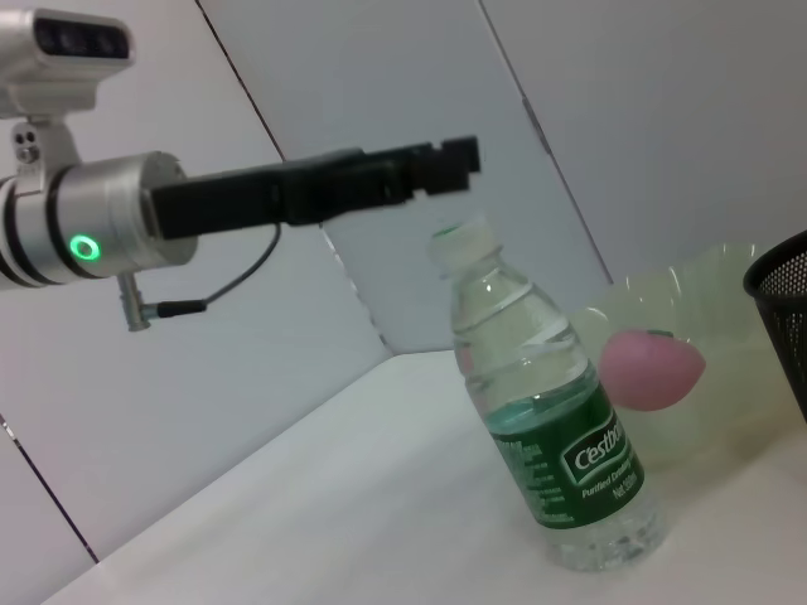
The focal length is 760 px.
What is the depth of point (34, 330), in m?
0.784
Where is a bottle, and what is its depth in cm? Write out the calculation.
Pixel: (536, 393)
Endpoints: (453, 226), (624, 562)
Size in the image = √((624 − 453)² + (562 − 226)²) = 377 px
Real size ≈ 18.0 cm
Distance from the camera = focal length × real size / size in the image = 760 × 18.0 / 377 = 36.3 cm
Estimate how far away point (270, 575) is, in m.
0.552
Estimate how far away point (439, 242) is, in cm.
34.9
